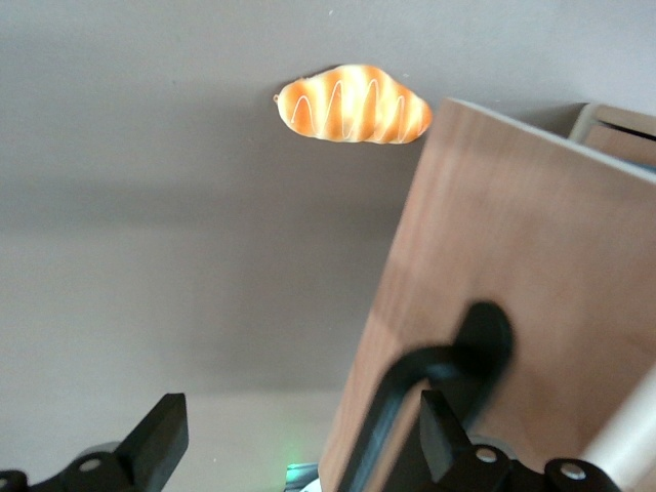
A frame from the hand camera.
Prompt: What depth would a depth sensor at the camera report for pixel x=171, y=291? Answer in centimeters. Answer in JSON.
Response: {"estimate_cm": 40.7}

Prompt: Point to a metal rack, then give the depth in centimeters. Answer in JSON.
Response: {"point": null, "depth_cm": null}

